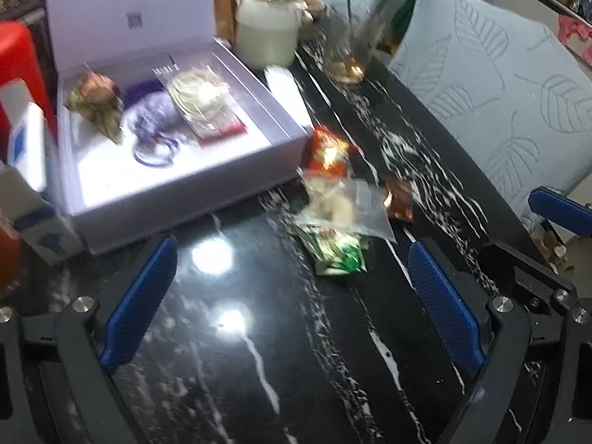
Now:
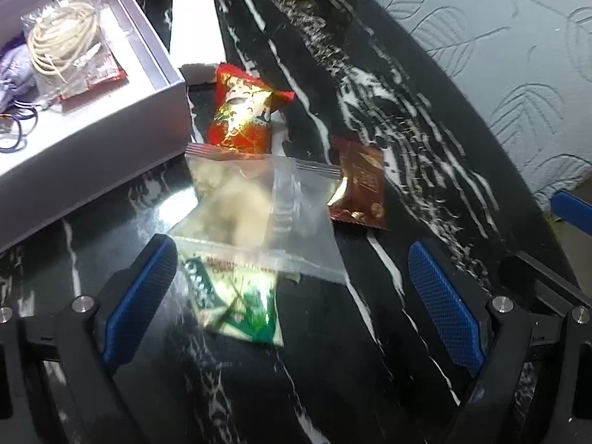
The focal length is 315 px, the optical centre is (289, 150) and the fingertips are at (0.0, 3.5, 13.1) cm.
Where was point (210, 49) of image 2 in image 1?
[302, 116]
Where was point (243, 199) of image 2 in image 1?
[336, 202]
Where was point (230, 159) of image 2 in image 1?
[329, 178]
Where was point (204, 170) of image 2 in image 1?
[313, 183]
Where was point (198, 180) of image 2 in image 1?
[310, 188]
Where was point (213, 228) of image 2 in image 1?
[320, 217]
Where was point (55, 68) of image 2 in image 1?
[201, 115]
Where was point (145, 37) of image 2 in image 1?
[264, 103]
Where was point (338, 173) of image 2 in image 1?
[386, 192]
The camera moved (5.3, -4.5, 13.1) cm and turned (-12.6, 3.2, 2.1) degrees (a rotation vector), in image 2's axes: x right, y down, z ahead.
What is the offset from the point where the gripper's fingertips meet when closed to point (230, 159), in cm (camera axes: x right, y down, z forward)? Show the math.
Same point in image 1: (329, 178)
Lens distortion: small
Corrected for the turn = (329, 178) rotated by (12.6, -3.2, -2.1) degrees = (311, 107)
Disparity in x = 311 - 230 = 81 px
Pixels from centre = 311 - 289 = 22 px
Depth = (focal length * move right - pixels from centre * move ahead) / disparity = (315 * 5.3 - 22 * 13.1) / 81 = (1669.5 - 288.2) / 81 = 1381.3 / 81 = 17.1 cm
Right of the camera = (x - centre x) * depth / focal length = (230 - 289) * 17.1 / 315 = -3.2 cm
Down from the camera = (y - centre y) * depth / focal length = (159 - 150) * 17.1 / 315 = 0.5 cm
Offset = (right, down, depth) - fingertips = (-3.2, 0.5, 17.1) - (0.0, 3.5, 13.1) = (-3.2, -3.0, 4.0) cm
Between the fingers? no
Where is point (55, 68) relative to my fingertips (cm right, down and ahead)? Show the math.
Same point in image 1: (201, 115)
Lens distortion: too large to triangulate
Depth by eye: about 17.2 cm
Right of the camera: about -16.6 cm
Down from the camera: about -5.8 cm
Offset = (right, down, depth) - fingertips = (-16.6, -5.8, 17.2) - (0.0, 3.5, 13.1) = (-16.6, -9.3, 4.1) cm
Between the fingers? no
